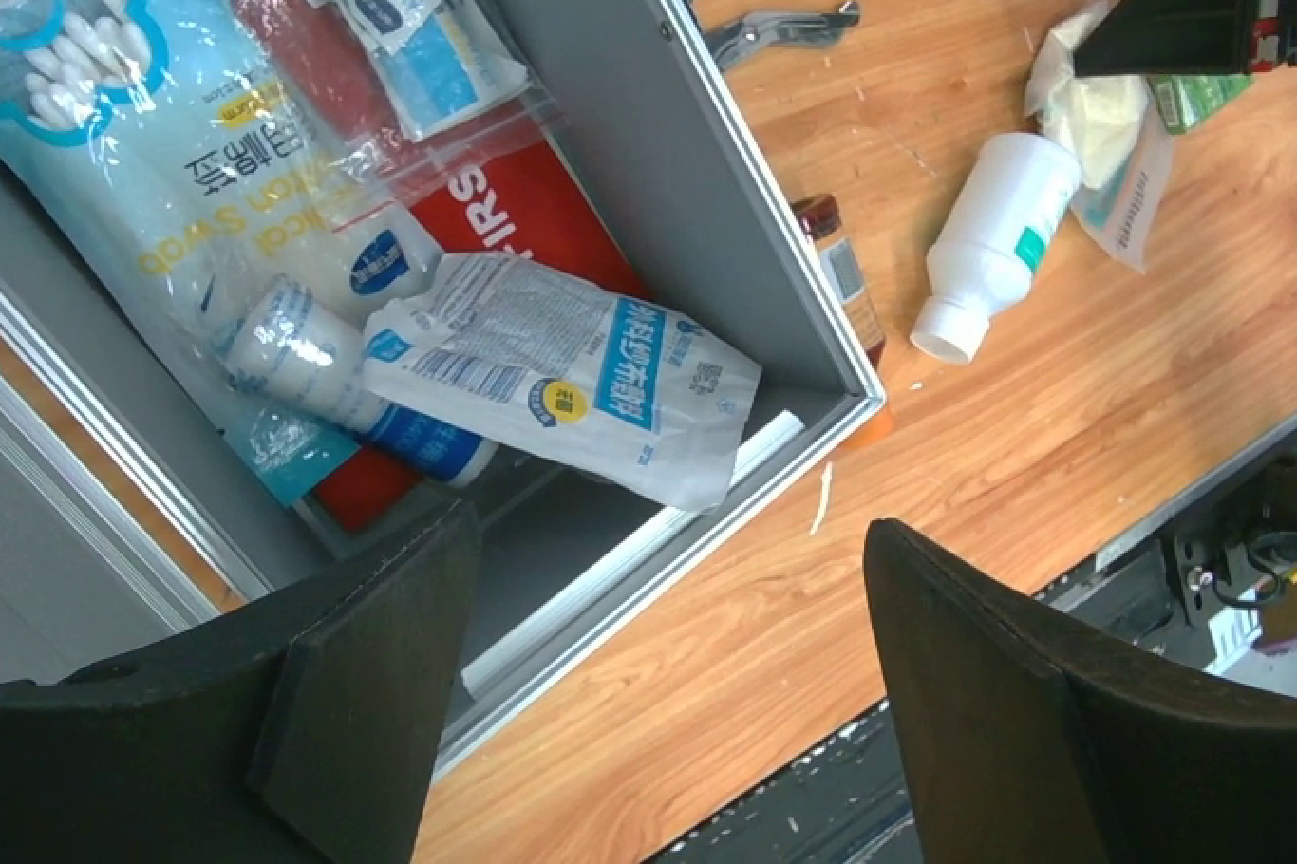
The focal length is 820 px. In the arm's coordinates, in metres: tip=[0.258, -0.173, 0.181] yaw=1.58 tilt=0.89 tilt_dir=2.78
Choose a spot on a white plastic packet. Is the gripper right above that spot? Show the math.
White plastic packet: at (574, 371)
Spot straight below the gripper: (560, 471)
Gap right in the image ≈ 0.011 m
Gap up in the image ≈ 0.026 m
Image right, in the arm's axes = (cos(yaw), sin(yaw)) = (cos(1.58), sin(1.58)) = (-0.009, 1.000)
Image up, in the arm's axes = (-sin(yaw), cos(yaw)) = (-1.000, -0.009)
Move = gap right × image right + gap up × image up = 0.011 × (-0.009, 1.000) + 0.026 × (-1.000, -0.009) = (-0.026, 0.011) m
Goal = tip + move = (0.258, -0.173) + (-0.026, 0.011) = (0.232, -0.162) m
Distance to move = √((-0.026)² + 0.011²) = 0.028 m
Lined up (within 0.02 m)? 0.028 ≥ 0.02, so no
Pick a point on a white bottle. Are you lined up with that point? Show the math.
White bottle: at (988, 251)
Spot straight below the gripper: (560, 471)
Gap right in the image ≈ 0.205 m
Gap up in the image ≈ 0.078 m
Image right, in the arm's axes = (cos(yaw), sin(yaw)) = (cos(1.58), sin(1.58)) = (-0.009, 1.000)
Image up, in the arm's axes = (-sin(yaw), cos(yaw)) = (-1.000, -0.009)
Move = gap right × image right + gap up × image up = 0.205 × (-0.009, 1.000) + 0.078 × (-1.000, -0.009) = (-0.080, 0.204) m
Goal = tip + move = (0.258, -0.173) + (-0.080, 0.204) = (0.178, 0.031) m
Distance to move = √((-0.080)² + 0.204²) = 0.219 m
Lined up (within 0.02 m)? 0.219 ≥ 0.02, so no
